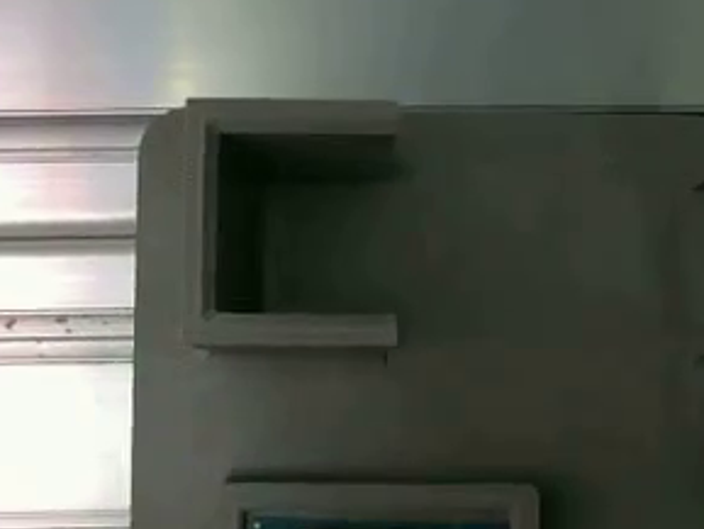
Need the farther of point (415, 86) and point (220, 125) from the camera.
point (415, 86)

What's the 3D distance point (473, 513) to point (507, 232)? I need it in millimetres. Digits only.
54

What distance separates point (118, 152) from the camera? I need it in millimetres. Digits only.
195

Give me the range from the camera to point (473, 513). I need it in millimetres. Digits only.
171

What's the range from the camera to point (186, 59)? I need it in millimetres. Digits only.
195

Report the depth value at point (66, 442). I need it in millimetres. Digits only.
188

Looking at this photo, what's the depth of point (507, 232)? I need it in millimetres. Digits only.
188

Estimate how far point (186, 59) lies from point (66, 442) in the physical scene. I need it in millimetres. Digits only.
80

